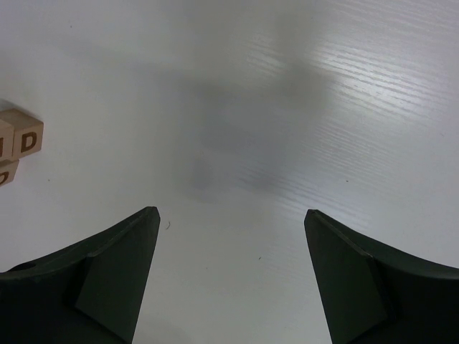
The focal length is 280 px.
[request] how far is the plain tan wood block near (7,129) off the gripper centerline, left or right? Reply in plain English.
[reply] Roughly 172 millimeters left.
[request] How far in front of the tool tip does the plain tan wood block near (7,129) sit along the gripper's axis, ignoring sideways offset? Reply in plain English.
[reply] Around 89 millimeters to go.
